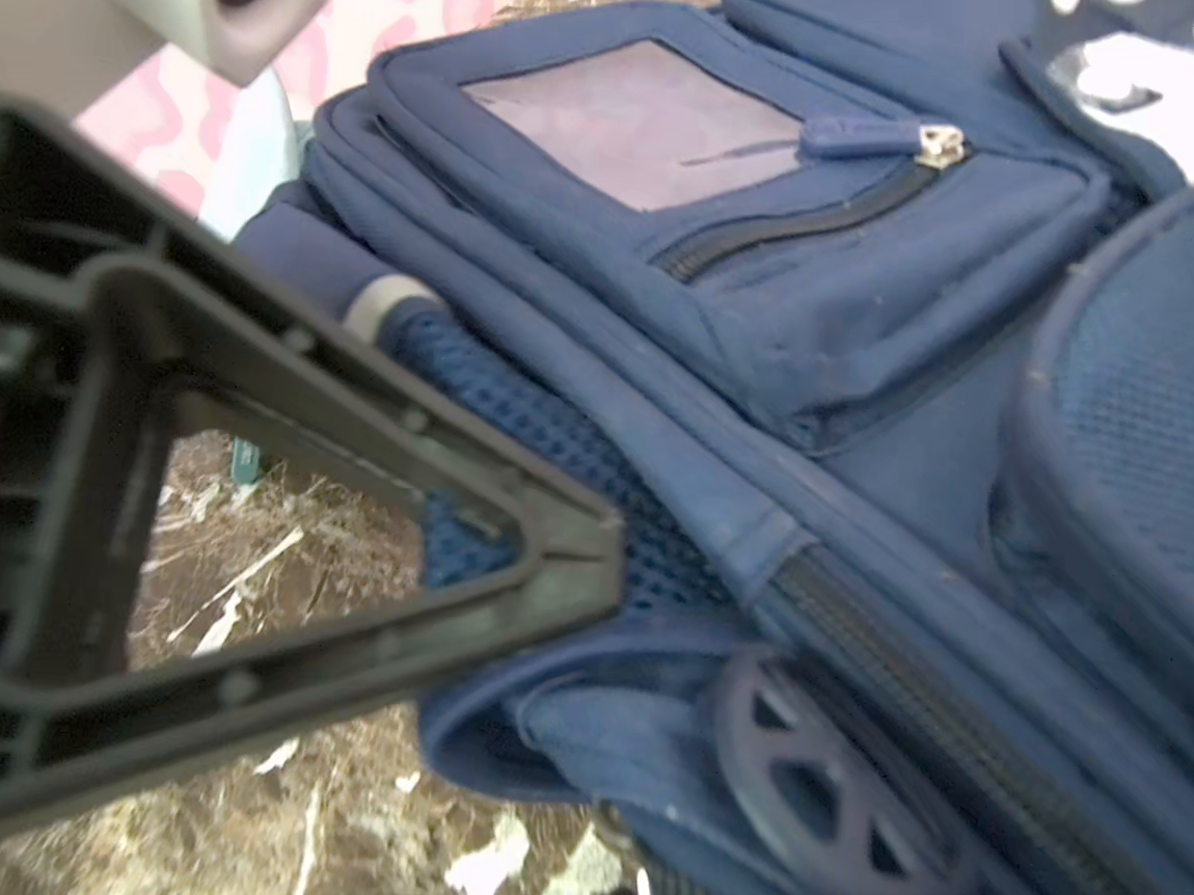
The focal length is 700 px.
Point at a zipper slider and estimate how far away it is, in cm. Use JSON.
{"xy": [835, 135], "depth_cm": 19.0}
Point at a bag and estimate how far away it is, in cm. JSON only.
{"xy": [1167, 550], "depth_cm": 8.3}
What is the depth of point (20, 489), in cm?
6.6
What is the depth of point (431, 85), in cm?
20.1
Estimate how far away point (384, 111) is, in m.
0.192
